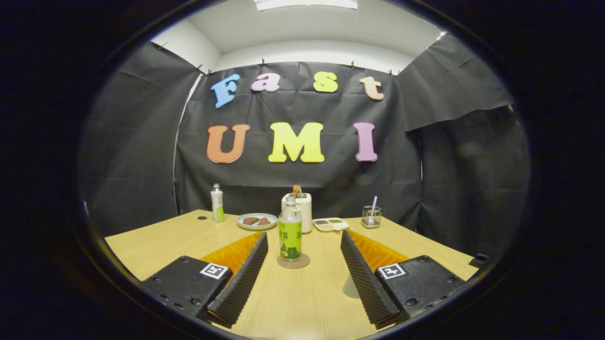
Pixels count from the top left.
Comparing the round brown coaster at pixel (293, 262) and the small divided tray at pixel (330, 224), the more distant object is the small divided tray.
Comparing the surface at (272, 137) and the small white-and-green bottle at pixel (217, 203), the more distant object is the surface at (272, 137).
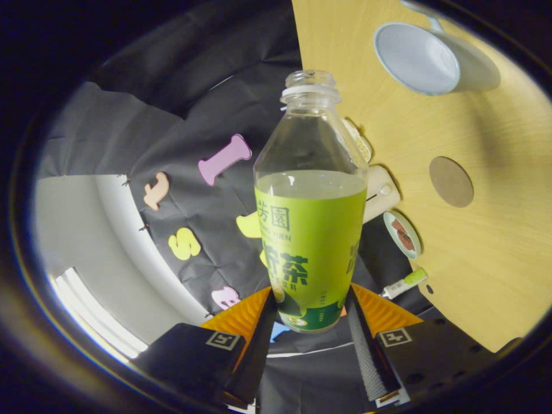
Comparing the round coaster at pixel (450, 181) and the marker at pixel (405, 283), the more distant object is the marker.
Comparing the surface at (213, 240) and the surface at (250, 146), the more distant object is the surface at (213, 240).
